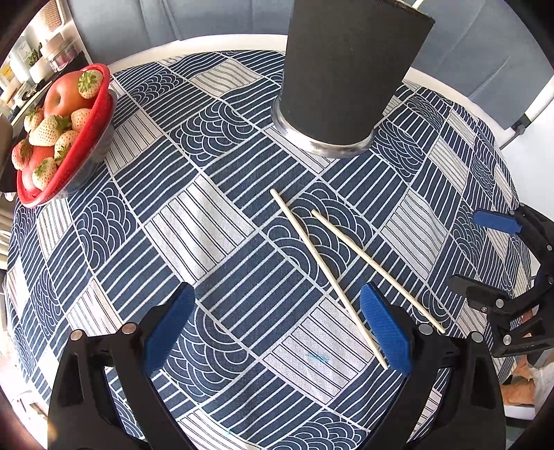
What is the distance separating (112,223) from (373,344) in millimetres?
261

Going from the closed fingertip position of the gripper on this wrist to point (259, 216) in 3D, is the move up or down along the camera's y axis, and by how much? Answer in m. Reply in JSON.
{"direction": "up", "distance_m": 0.042}

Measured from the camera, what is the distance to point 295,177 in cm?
18.6

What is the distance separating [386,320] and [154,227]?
0.593ft

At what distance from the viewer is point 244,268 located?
160 millimetres

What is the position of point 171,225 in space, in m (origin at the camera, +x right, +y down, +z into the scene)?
(-0.088, 0.000, 0.165)

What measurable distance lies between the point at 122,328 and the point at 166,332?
0.020 m

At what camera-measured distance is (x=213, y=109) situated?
20.4 centimetres

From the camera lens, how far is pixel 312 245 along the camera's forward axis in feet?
0.547

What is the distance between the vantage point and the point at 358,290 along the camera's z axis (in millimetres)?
161

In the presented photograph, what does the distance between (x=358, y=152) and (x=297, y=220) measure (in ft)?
0.336

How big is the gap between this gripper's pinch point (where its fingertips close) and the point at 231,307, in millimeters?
47

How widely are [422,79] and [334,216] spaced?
0.424 metres

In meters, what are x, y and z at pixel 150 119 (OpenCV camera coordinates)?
(-0.150, -0.127, 0.199)

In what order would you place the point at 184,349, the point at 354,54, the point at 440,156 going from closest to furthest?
the point at 354,54
the point at 184,349
the point at 440,156

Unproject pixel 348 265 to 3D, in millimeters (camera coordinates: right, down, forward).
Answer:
(59, 33, 166)

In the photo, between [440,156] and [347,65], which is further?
[440,156]

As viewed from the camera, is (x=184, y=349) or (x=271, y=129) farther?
(x=271, y=129)

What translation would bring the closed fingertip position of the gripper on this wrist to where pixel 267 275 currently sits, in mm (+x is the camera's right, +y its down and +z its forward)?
(-7, 4, 29)

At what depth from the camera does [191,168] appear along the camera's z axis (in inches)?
7.19

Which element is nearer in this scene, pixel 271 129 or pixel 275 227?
pixel 275 227

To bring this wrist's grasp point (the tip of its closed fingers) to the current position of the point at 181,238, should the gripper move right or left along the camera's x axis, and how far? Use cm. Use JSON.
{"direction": "left", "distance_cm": 7.7}

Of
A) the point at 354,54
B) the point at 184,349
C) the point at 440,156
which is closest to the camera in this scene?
the point at 354,54

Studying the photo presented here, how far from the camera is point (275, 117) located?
0.202 meters

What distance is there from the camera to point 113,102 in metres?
0.145

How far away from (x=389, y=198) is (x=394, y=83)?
0.362 ft

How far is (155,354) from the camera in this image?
6.2cm
